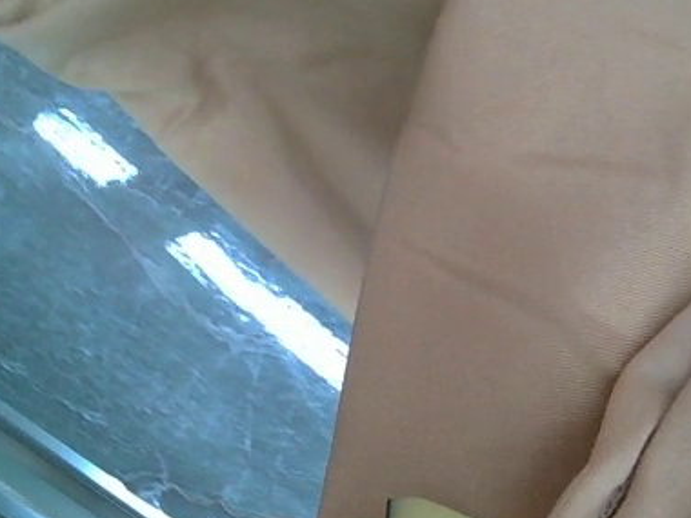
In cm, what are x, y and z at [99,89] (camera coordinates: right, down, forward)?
(-4.7, -3.2, 13.9)

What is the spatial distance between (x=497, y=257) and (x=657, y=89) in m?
0.04

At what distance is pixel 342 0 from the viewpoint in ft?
0.43

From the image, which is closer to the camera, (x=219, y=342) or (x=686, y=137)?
(x=686, y=137)

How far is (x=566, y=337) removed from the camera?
0.446 feet

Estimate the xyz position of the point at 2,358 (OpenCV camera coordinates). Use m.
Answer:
(-0.079, 0.023, 0.167)

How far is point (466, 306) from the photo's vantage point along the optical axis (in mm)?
128

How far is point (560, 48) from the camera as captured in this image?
130 millimetres

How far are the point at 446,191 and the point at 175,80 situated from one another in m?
0.06

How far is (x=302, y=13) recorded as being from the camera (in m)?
0.13

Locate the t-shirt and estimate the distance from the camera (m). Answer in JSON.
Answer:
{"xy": [617, 95], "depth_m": 0.134}

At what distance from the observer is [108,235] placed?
156mm

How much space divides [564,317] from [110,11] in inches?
3.89

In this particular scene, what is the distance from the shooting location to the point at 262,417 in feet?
0.56

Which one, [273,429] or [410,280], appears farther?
[273,429]

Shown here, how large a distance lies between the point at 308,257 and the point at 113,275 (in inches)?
1.70

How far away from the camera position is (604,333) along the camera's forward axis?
138 millimetres
